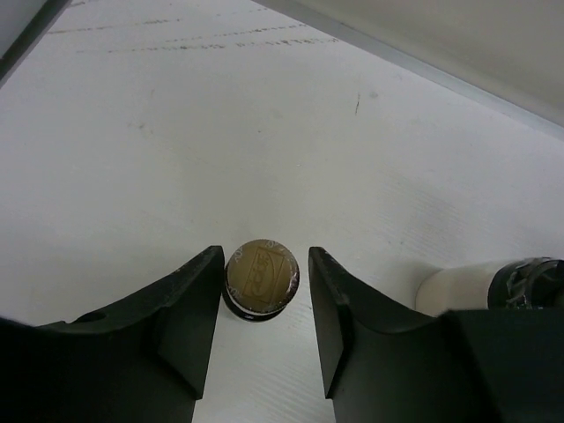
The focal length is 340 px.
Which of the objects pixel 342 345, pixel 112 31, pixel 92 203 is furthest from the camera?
pixel 112 31

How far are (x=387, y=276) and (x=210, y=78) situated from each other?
238mm

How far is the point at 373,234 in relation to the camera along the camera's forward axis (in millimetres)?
296

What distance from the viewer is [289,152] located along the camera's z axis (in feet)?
1.009

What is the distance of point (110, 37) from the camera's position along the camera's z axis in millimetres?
318

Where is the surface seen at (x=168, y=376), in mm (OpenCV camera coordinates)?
(-24, 36, 77)

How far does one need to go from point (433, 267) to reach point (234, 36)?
28.4 cm

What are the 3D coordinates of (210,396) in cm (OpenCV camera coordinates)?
(-4.8, 13.3, 25.2)

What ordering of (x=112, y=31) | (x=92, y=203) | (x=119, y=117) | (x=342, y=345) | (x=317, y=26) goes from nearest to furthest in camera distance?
(x=342, y=345) → (x=92, y=203) → (x=119, y=117) → (x=112, y=31) → (x=317, y=26)

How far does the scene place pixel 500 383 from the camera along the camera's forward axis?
0.029 meters

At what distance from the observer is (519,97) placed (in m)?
0.355

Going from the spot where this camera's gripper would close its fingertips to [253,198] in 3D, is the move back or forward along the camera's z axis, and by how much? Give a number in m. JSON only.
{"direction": "forward", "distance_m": 0.143}

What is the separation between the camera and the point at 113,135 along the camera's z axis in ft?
0.965

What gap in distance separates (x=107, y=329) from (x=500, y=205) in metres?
0.353

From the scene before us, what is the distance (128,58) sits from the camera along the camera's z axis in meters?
0.315

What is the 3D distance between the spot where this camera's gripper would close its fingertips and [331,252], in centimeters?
14.9

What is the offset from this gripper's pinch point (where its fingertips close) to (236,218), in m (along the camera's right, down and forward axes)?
(-0.028, -0.015, 0.138)

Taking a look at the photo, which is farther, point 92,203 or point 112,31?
point 112,31

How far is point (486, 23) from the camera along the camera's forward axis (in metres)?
0.309

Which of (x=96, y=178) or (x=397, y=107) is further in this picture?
(x=397, y=107)

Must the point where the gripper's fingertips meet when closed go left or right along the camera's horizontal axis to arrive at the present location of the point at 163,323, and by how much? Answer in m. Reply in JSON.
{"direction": "left", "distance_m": 0.019}

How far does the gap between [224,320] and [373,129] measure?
21.7 cm

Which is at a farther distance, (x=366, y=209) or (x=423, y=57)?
(x=423, y=57)

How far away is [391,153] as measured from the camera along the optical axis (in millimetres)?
318

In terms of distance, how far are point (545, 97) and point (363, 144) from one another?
0.685 feet

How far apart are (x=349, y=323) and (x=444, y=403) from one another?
0.033 meters

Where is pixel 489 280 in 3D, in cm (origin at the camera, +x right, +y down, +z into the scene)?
(13.0, 3.9, 20.6)
